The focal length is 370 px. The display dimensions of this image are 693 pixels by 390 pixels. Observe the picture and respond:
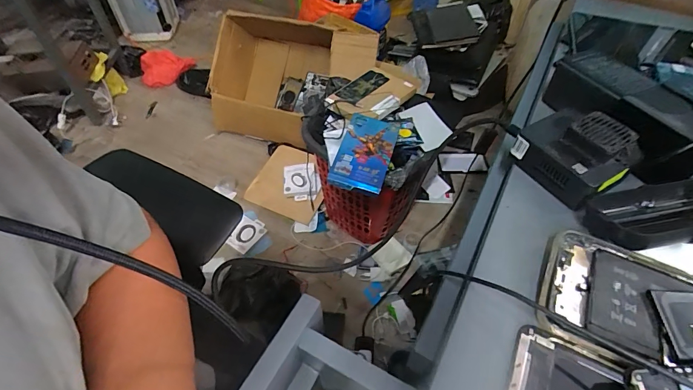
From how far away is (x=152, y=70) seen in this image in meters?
1.617

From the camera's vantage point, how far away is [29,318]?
187mm

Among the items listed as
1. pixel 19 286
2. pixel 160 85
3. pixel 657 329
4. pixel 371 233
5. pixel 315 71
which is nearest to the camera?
pixel 19 286

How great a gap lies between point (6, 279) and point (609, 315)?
344 millimetres

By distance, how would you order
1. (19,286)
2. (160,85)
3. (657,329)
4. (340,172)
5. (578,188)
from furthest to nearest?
(160,85) → (340,172) → (578,188) → (657,329) → (19,286)

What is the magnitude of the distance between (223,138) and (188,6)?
1.070 meters

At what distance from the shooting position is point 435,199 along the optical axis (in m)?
1.254

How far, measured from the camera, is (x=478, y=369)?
234 mm

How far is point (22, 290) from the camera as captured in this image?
7.31 inches

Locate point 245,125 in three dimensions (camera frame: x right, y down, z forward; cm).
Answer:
(-37.2, -25.8, 136.2)

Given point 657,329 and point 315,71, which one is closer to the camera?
point 657,329

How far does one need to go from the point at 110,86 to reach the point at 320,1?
96.6 cm

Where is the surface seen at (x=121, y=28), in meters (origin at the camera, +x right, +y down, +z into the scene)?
(-1.089, -0.808, 1.789)

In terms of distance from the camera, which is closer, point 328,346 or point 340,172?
point 328,346

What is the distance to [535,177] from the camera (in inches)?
12.66

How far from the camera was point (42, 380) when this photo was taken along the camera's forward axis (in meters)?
0.187

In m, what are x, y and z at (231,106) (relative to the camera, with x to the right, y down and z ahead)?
(-0.418, -0.319, 1.340)

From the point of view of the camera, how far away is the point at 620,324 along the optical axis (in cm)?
23.9

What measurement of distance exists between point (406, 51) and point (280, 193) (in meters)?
0.885

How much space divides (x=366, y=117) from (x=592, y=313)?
69.2 centimetres

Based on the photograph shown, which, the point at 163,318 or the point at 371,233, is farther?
the point at 371,233

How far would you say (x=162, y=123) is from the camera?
148.7 cm

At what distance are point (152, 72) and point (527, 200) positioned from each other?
1.728 meters
